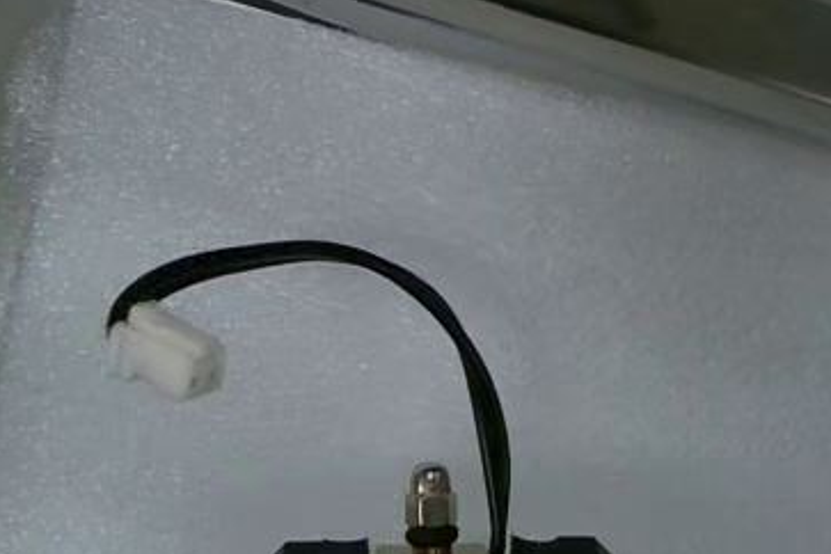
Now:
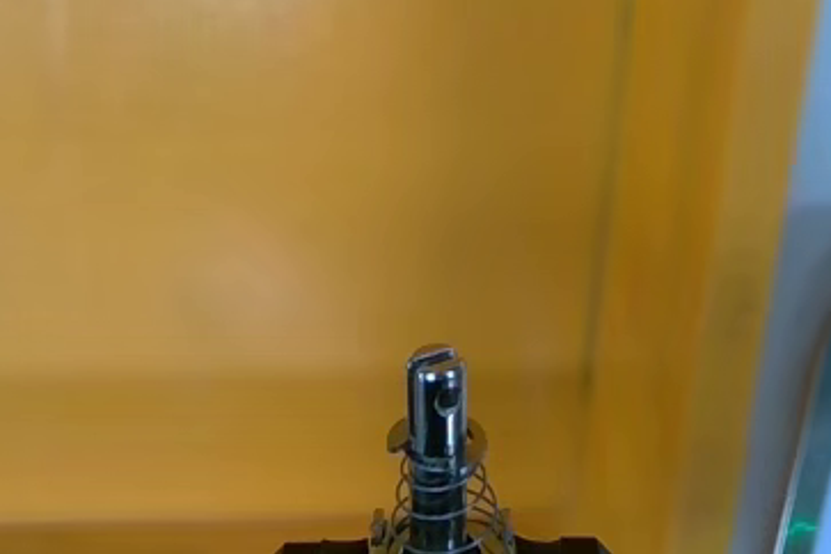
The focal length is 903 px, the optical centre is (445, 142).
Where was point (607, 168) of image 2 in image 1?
out of view
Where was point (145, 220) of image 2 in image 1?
out of view
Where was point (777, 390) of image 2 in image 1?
out of view
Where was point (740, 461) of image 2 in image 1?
out of view
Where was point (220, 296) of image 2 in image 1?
out of view
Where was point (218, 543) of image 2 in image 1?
out of view
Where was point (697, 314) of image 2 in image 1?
out of view
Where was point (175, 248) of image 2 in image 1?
out of view
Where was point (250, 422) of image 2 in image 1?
out of view
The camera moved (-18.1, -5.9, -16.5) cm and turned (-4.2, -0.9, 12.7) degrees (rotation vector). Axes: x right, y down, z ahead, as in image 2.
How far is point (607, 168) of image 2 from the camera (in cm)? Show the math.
Same point in image 1: out of view, so can't triangulate
Depth by eye ≈ 26.1 cm
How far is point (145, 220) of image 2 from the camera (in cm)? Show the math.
Same point in image 1: out of view, so can't triangulate
Depth by eye ≈ 25.3 cm
